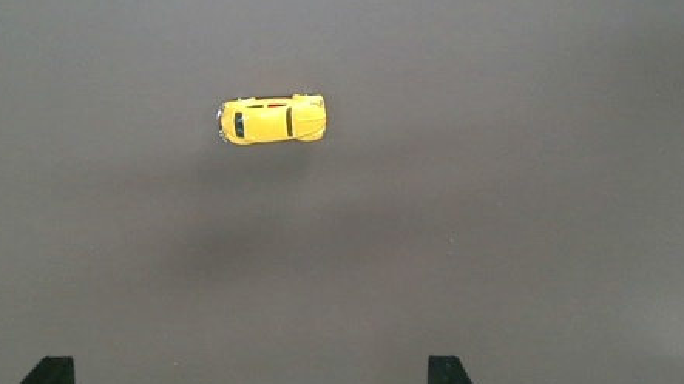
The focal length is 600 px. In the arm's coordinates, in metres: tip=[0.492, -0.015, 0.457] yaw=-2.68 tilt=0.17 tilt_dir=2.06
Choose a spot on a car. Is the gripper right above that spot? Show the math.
Car: pixel (272, 117)
Spot straight below the gripper: (277, 84)
Offset right in the image ≈ -0.005 m
Offset up in the image ≈ -0.028 m
Image right, in the arm's axes = (cos(yaw), sin(yaw)) = (cos(-2.68), sin(-2.68)) = (-0.895, -0.445)
Image up, in the arm's axes = (-sin(yaw), cos(yaw)) = (0.445, -0.895)
Move = offset right × image right + offset up × image up = -0.005 × (-0.895, -0.445) + (-0.028) × (0.445, -0.895) = (-0.008, 0.027) m
Goal = tip + move = (0.492, -0.015) + (-0.008, 0.027) = (0.484, 0.012) m
Distance to move = √((-0.008)² + 0.027²) = 0.028 m
Lined up (within 0.02 m)? 0.028 ≥ 0.02, so no
